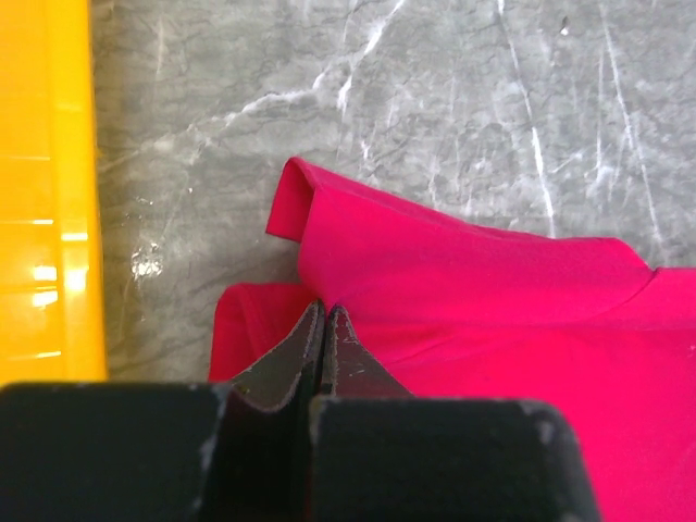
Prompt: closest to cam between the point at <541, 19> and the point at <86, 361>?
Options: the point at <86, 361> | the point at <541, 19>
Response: the point at <86, 361>

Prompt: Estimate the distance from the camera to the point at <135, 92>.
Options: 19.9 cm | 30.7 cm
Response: 19.9 cm

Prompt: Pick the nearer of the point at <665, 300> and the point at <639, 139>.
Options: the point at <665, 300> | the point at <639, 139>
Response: the point at <665, 300>

